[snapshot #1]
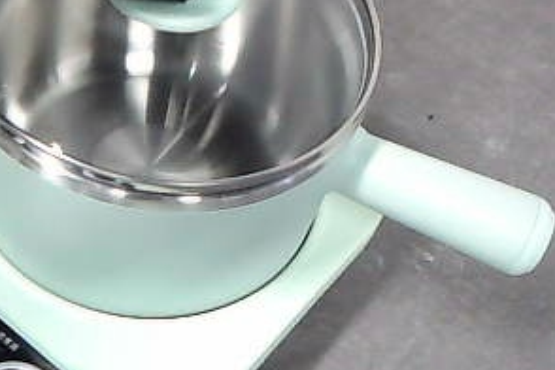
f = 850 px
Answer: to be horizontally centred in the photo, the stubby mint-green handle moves left.
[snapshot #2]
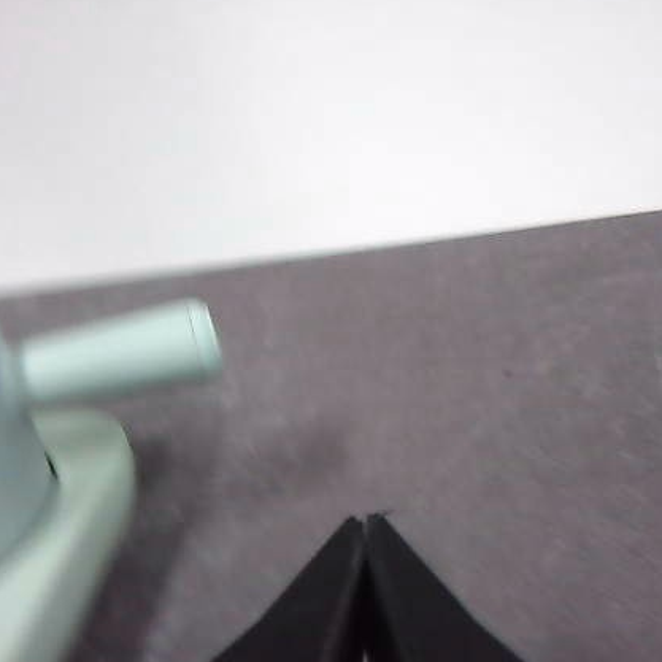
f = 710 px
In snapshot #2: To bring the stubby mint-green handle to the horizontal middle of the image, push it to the right.
